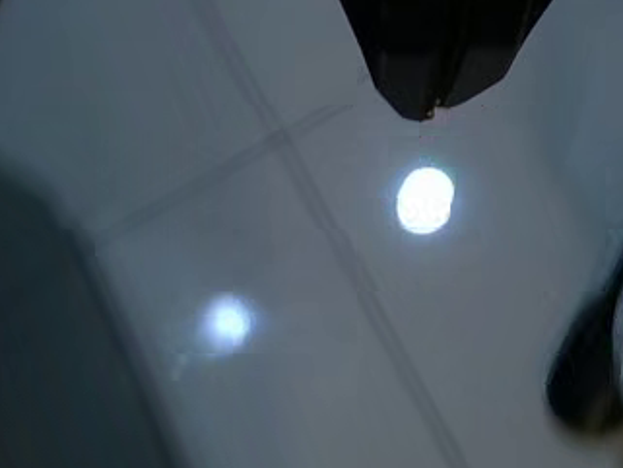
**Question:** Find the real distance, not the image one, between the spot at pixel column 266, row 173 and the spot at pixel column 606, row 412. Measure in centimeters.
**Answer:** 35.6 centimeters

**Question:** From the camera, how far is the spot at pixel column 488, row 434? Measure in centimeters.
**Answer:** 61.0 centimeters

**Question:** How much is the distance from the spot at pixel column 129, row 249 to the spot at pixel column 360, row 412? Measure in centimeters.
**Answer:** 26.2 centimeters

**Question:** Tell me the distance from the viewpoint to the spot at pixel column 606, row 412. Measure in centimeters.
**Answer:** 59.3 centimeters

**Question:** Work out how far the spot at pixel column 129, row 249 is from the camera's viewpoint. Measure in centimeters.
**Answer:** 72.5 centimeters

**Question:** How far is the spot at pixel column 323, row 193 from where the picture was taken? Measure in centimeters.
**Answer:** 69.4 centimeters

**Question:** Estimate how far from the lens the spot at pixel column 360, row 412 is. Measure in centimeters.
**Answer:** 63.7 centimeters

